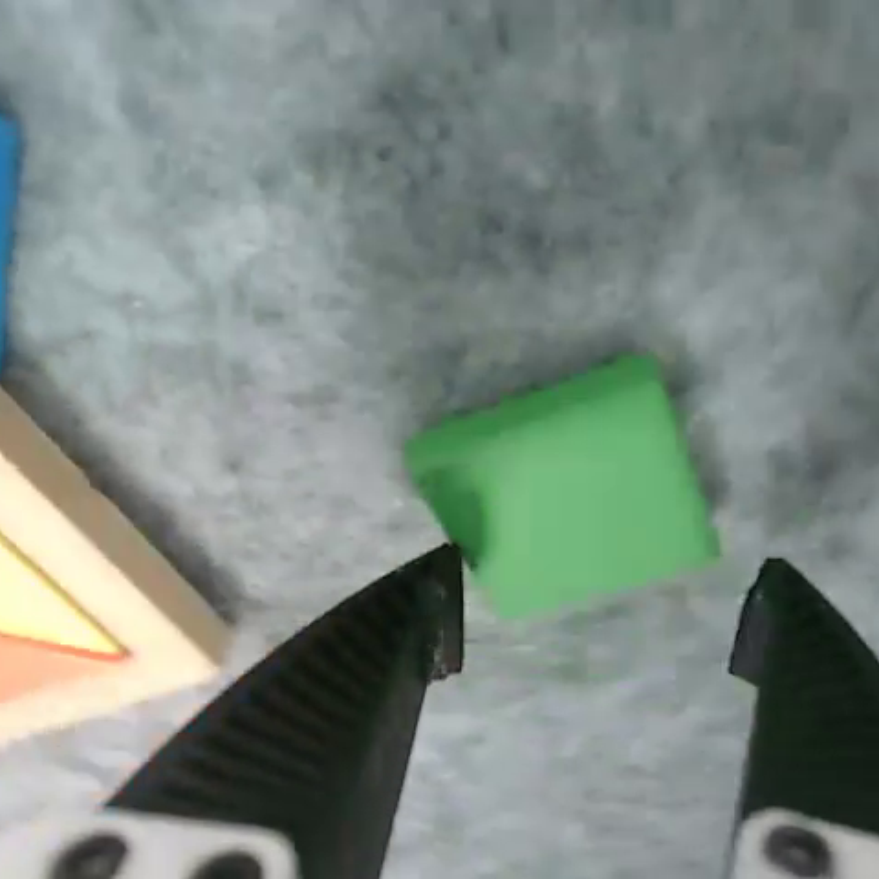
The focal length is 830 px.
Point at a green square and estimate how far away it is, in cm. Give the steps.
Position in the image: (563, 486)
Edge pixels: (449, 536), (687, 452)
Size in pixels = sqrt((687 - 449)^2 + (536 - 452)^2) = 252 px
True size: about 3.6 cm
Depth = focal length * true size / size in pixels = 830 * 3.6 / 252 = 11.9 cm
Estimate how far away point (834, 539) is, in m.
0.136
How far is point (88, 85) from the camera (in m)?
0.091
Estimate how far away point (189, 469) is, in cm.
12.7
